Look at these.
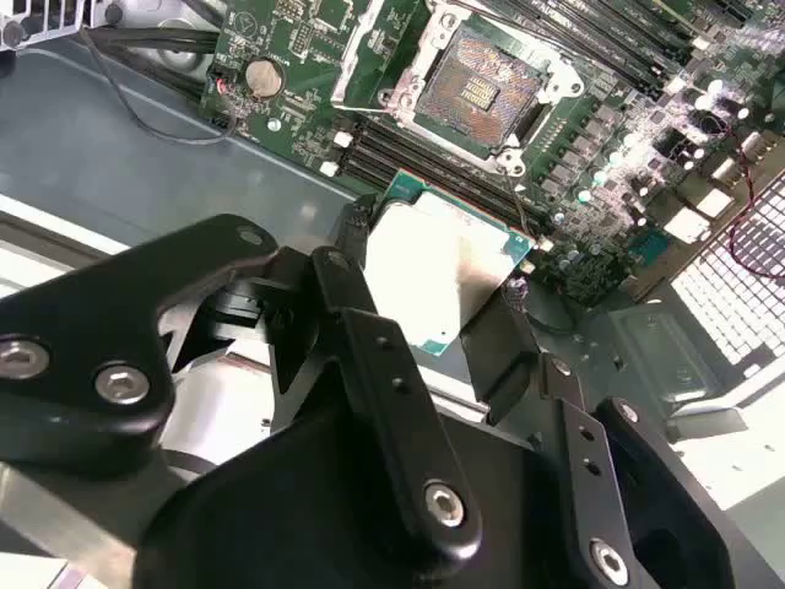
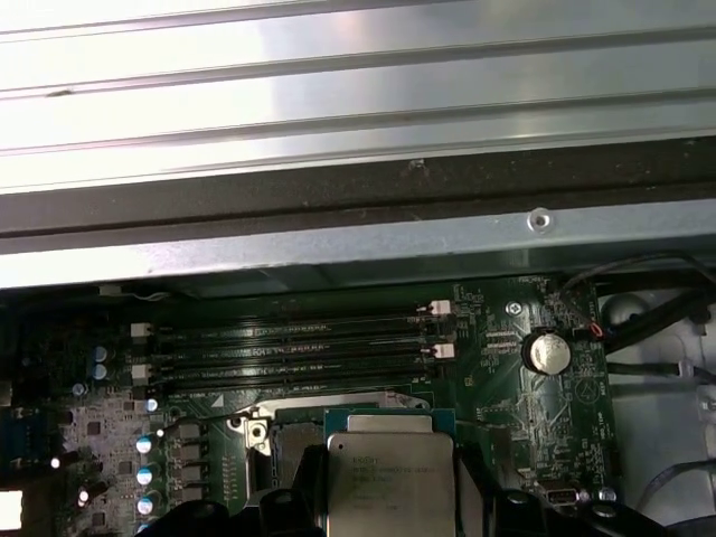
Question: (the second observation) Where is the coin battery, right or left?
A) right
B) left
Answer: A)

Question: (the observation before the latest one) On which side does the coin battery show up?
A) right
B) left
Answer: B)

